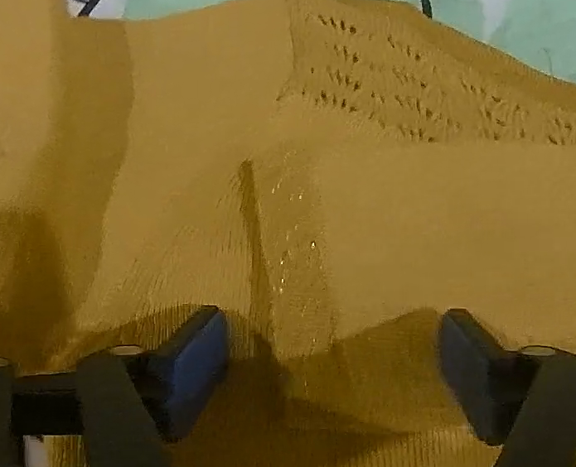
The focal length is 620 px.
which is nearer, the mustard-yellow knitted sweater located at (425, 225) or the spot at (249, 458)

spot at (249, 458)

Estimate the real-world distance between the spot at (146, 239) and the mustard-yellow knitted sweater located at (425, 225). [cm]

7.2

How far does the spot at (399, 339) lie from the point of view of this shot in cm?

14.1

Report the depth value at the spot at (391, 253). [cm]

15.4

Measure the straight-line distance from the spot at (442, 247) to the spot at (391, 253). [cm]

1.4

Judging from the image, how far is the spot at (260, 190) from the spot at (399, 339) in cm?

5.4

